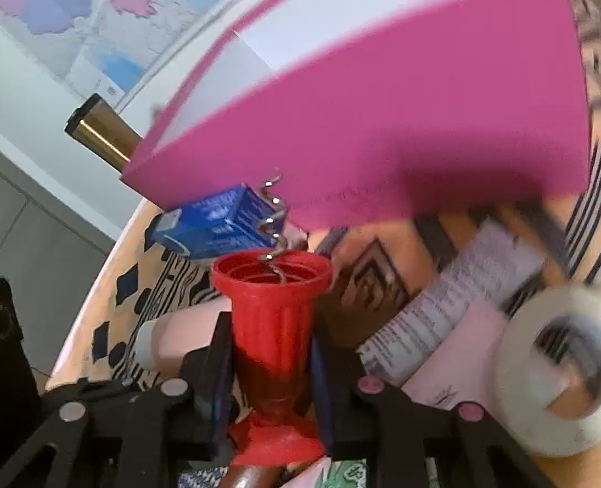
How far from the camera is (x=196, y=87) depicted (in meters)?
0.298

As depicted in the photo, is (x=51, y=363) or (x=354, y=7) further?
(x=51, y=363)

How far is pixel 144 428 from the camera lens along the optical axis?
5.9 centimetres

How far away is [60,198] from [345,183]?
147.4 cm

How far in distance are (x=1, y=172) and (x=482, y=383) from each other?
1.611 m

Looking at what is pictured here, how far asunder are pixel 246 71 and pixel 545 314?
37.1cm

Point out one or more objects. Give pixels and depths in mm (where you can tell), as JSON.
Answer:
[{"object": "open pink box", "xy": [393, 140], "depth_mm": 132}, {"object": "tape roll", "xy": [568, 376]}, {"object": "blue carton", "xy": [217, 222], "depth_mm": 186}, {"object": "red corkscrew", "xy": [275, 309], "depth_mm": 89}]

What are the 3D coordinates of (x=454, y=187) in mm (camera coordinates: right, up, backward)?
(73, 26, -146)

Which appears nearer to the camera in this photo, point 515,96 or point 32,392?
point 515,96

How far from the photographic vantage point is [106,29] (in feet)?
1.417

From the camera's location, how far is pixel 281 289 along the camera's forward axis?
8.7 cm

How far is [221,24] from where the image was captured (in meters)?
0.396

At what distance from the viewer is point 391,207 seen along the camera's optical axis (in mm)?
175

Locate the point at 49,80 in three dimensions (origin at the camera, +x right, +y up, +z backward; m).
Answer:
(-0.612, 0.408, -0.589)

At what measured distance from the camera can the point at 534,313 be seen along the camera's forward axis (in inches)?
3.68

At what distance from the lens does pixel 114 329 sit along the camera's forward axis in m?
0.334

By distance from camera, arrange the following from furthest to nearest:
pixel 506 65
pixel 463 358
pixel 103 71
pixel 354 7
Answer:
pixel 103 71 > pixel 354 7 > pixel 463 358 > pixel 506 65

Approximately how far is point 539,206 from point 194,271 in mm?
269
